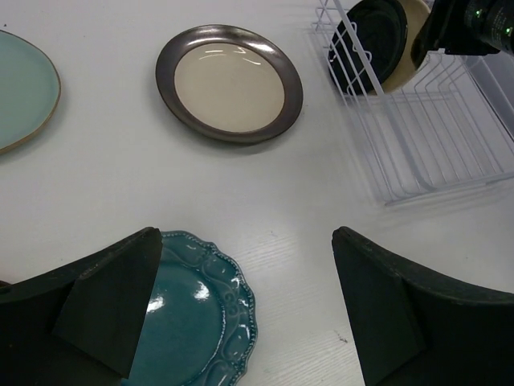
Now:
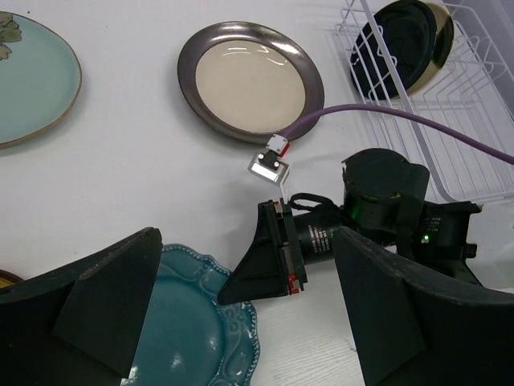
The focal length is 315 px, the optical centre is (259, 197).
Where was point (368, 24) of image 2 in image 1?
[342, 21]
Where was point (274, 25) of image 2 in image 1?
[251, 26]
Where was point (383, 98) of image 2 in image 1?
[360, 93]
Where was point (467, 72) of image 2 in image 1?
[442, 62]
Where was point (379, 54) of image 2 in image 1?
[354, 50]
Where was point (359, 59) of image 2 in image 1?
[336, 56]
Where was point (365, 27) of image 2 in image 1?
[340, 25]
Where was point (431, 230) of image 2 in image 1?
moved
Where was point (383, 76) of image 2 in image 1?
[359, 72]
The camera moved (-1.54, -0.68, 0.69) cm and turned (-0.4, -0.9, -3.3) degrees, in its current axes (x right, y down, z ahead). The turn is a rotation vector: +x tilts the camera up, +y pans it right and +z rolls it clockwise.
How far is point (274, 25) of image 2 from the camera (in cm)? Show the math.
Same point in image 1: (251, 26)
Lens distortion: small
Corrected for the turn = (251, 26) rotated by (0.4, 0.9, 3.3) degrees = (266, 23)
Shift in x = 266 - 274 = -8 px, too small to triangulate
Estimated depth ≈ 55.4 cm
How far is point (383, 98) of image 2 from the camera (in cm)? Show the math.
Same point in image 1: (360, 93)
Lens distortion: small
Corrected for the turn = (360, 93) rotated by (0.4, 0.9, 3.3) degrees = (372, 96)
Shift in x = 372 - 383 = -11 px
Pixels from centre = 372 - 259 = 113 px
Depth = (focal length * move right - pixels from centre * move ahead) / shift = (315 * (-1.54) - 113 * 0.69) / (-11) = (-485.1 - 77.97) / (-11) = -563.07 / (-11) = 51.2 cm
